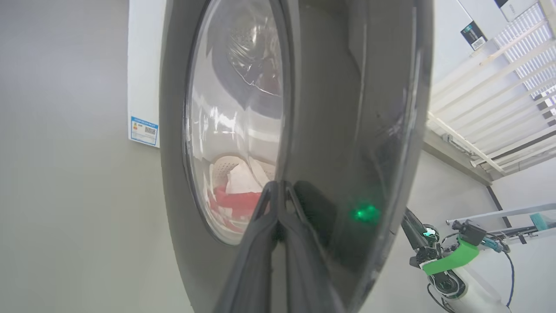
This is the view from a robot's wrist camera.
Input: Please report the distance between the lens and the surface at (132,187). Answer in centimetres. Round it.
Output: ~61 cm.
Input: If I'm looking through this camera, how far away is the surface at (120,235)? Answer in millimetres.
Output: ~545 mm.
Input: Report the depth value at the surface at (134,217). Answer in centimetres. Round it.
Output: ~58 cm.
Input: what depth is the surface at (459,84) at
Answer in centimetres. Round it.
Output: ~152 cm.
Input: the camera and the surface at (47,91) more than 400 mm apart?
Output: Yes.
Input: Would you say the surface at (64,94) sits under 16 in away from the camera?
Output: No.
